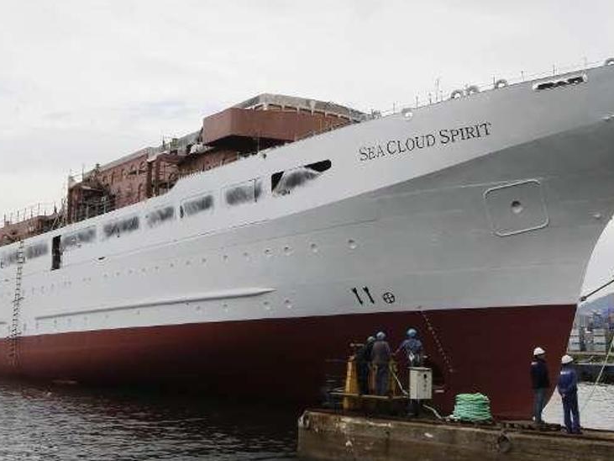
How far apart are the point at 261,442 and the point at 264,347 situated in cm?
320

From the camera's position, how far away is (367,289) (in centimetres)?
1736

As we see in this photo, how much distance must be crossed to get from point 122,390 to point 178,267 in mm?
5591

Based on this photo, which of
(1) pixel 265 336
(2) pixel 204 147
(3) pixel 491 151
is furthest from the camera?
(2) pixel 204 147

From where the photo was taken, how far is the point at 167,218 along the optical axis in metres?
22.6

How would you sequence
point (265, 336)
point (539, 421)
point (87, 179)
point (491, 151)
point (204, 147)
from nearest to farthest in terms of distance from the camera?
point (539, 421)
point (491, 151)
point (265, 336)
point (204, 147)
point (87, 179)

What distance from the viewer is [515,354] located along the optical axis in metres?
16.5

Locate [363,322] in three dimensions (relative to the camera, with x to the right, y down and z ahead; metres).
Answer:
(1.28, 2.08, 17.52)

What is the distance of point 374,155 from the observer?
57.2 feet

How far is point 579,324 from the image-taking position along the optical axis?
7432 cm

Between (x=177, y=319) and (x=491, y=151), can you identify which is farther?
(x=177, y=319)

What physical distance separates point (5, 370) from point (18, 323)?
101 inches

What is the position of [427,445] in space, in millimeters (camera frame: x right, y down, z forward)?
(1916, 3398, 12238)

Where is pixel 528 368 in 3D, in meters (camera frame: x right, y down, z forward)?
(4.75, 2.94, 16.51)

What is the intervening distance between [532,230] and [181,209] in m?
10.3

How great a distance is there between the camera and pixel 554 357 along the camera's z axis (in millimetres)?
16516

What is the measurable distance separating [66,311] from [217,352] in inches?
342

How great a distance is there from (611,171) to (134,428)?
11928mm

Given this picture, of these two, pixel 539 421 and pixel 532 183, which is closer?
pixel 539 421

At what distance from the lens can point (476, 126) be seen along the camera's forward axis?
16059mm

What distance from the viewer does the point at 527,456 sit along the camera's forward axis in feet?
36.4

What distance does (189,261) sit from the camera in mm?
21053

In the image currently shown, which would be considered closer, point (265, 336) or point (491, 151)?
point (491, 151)
